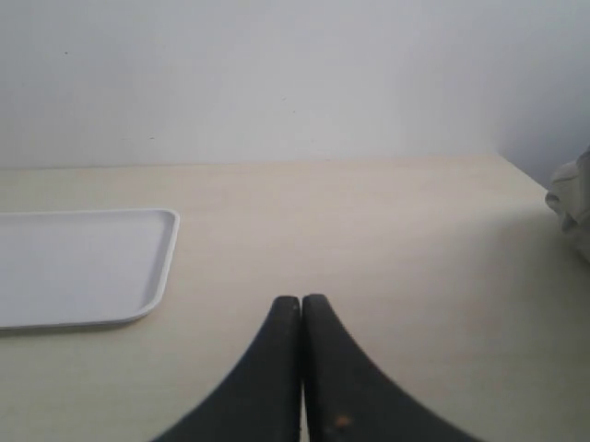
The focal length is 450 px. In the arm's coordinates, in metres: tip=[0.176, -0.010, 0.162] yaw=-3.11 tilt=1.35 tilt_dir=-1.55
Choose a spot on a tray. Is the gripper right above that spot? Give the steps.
Tray: pixel (75, 267)
Spot straight below the gripper: below the picture
Offset right in the picture ≈ -0.207 m
Offset up in the picture ≈ 0.267 m
Picture right, in the arm's axes = (cos(yaw), sin(yaw)) = (cos(-3.11), sin(-3.11)) = (-1.000, -0.032)
Picture up, in the arm's axes = (-sin(yaw), cos(yaw)) = (0.032, -1.000)
Move = offset right * picture right + offset up * picture up = -0.207 * (-1.000, -0.032) + 0.267 * (0.032, -1.000) = (0.216, -0.260) m
New position = tip + move = (0.176, -0.010) + (0.216, -0.260) = (0.392, -0.270) m
Distance to move = sqrt(0.216^2 + (-0.260)^2) = 0.338 m
Lined up (within 0.02 m)? 0.338 >= 0.02, so no
